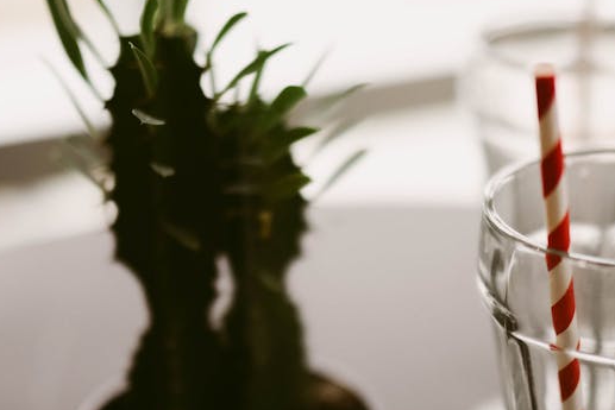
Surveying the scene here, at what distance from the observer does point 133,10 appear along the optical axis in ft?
5.74

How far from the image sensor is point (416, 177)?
2.10 metres

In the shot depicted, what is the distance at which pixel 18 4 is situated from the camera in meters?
1.88

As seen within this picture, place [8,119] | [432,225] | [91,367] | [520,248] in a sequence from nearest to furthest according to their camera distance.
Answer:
[520,248], [91,367], [432,225], [8,119]

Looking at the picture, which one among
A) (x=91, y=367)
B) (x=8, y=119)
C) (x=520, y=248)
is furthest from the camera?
(x=8, y=119)

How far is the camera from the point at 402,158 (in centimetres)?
209

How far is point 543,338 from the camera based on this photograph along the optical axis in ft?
1.71

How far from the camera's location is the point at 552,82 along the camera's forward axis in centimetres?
48

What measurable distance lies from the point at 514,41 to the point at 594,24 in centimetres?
5

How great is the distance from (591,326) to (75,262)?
1.89 ft

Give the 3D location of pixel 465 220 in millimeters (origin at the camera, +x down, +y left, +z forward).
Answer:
(13, -129, 1057)

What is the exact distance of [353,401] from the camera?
2.10 ft

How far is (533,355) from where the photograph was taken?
0.53 m

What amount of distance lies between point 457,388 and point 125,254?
323 mm

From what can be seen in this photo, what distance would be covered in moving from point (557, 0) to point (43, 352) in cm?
140

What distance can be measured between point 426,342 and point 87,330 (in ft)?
0.77

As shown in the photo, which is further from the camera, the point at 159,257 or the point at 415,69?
the point at 415,69

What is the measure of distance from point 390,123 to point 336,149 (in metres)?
0.30

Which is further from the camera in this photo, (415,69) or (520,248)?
(415,69)

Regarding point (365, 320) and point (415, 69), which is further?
point (415, 69)

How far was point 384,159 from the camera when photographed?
2.09m

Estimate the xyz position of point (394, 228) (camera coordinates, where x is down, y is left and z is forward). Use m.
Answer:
(0.02, -0.07, 1.05)

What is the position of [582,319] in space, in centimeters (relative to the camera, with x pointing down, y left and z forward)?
(5, -11, 51)
